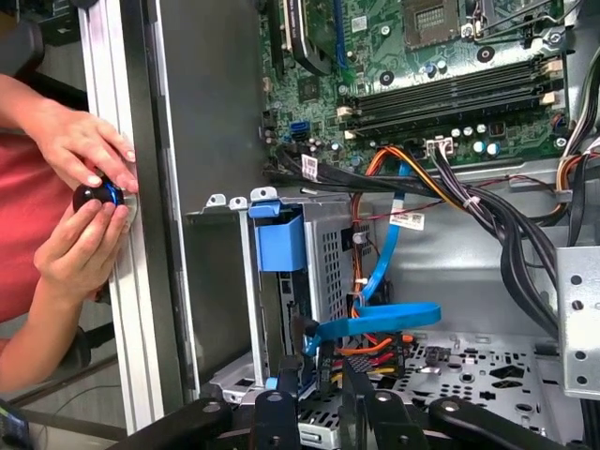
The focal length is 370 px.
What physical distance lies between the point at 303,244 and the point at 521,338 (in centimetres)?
20.9

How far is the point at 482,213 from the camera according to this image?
9.23 inches

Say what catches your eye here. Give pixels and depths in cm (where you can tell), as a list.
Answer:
- blue flat cable (384, 323)
- small black knob (97, 197): 44.8 cm

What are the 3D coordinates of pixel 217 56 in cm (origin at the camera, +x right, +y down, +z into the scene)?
(-6.3, -13.5, 29.0)

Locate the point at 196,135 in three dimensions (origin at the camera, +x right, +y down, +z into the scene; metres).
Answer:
(-0.069, -0.064, 0.252)

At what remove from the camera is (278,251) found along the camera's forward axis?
0.209m

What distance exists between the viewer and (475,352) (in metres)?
0.295

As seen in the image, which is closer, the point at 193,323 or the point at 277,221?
the point at 277,221

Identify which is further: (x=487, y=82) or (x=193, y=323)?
(x=487, y=82)

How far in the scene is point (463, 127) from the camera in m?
0.282

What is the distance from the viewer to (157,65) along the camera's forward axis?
22.6cm

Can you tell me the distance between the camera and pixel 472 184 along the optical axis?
0.964ft

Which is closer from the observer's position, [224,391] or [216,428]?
[216,428]

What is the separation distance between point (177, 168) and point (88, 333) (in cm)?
74.0

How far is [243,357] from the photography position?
280 mm

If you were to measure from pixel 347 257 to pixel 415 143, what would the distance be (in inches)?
4.12

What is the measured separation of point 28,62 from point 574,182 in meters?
0.837

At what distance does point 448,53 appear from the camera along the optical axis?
0.288 meters
